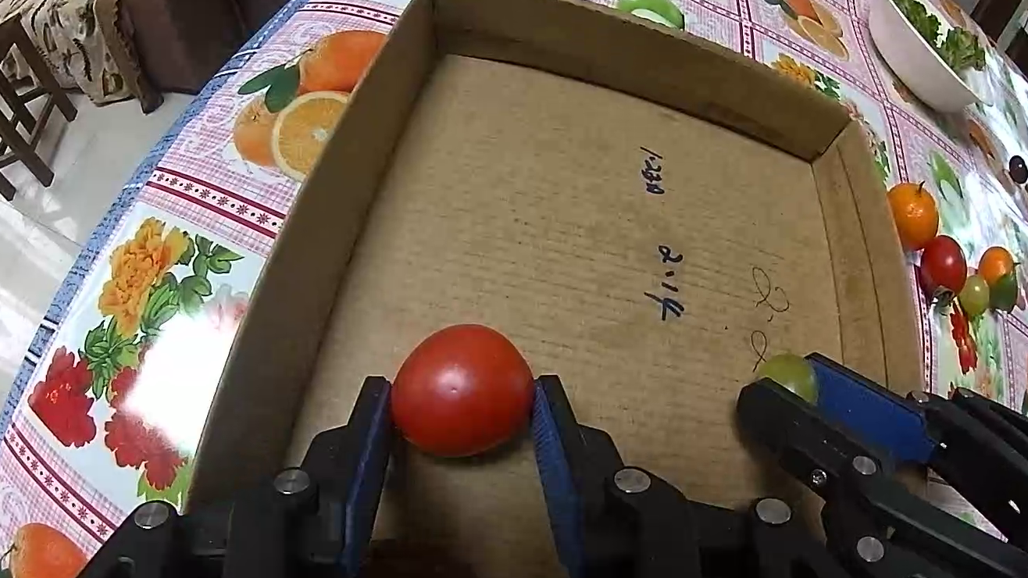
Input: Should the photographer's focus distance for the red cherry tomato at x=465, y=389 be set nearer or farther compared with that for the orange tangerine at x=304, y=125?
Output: nearer
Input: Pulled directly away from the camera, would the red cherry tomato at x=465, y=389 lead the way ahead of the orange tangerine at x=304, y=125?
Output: no
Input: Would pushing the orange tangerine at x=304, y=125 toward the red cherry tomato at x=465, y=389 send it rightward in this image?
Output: yes
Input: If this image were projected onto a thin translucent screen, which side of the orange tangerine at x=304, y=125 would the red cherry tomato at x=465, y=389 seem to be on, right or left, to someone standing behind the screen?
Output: left
